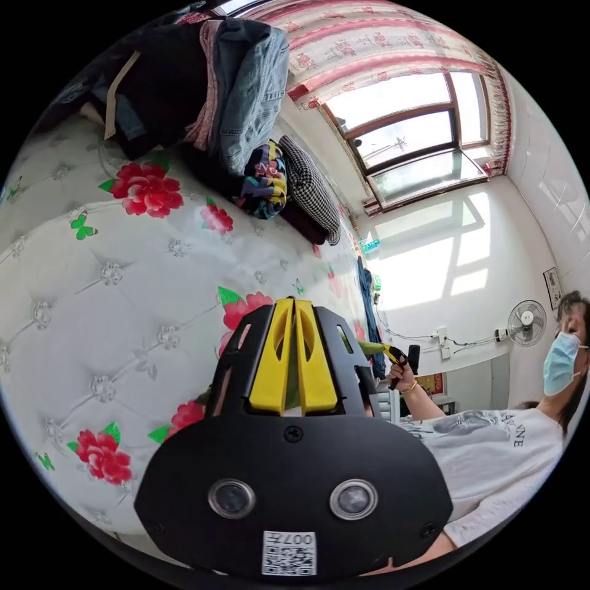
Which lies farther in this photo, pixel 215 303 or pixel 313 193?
pixel 313 193

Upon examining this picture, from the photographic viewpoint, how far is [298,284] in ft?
2.198

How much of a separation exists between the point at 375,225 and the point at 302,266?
7.881ft

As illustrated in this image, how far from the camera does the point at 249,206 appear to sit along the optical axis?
493mm

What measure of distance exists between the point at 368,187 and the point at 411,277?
1.490m

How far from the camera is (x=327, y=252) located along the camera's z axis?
1093 millimetres

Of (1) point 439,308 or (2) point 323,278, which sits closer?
(2) point 323,278

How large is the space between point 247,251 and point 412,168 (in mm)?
3019

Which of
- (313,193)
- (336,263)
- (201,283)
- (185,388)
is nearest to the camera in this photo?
(185,388)

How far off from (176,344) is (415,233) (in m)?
2.909

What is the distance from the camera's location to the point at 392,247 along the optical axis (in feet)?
7.618

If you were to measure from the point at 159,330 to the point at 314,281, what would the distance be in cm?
65.6

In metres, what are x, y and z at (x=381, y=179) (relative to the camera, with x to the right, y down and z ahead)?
(1.325, -1.875, 2.130)

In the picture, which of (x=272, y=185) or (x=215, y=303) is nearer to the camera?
(x=215, y=303)

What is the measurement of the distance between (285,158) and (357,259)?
1.566 m

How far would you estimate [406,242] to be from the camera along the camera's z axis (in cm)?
218.8

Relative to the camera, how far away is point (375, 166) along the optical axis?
80.19 inches

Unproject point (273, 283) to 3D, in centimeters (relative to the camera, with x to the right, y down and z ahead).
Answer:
(-7.7, -4.7, 54.4)

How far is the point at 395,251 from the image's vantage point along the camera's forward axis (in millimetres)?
2290

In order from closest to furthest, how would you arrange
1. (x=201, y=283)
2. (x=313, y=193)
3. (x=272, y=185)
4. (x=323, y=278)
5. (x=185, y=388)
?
(x=185, y=388) < (x=201, y=283) < (x=272, y=185) < (x=313, y=193) < (x=323, y=278)

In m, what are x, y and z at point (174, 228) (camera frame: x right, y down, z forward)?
(-0.274, -0.154, 0.305)

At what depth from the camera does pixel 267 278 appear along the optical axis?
529mm

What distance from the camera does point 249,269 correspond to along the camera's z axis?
1.547ft
